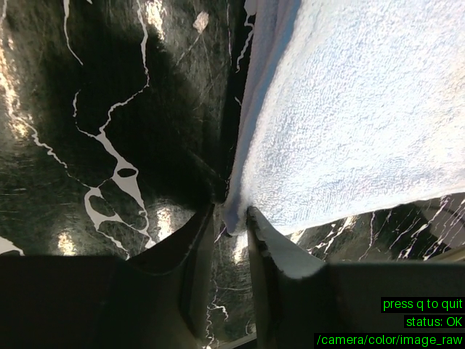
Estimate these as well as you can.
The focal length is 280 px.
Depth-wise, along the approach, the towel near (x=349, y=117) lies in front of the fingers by 32 mm.
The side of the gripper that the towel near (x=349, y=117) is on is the right.
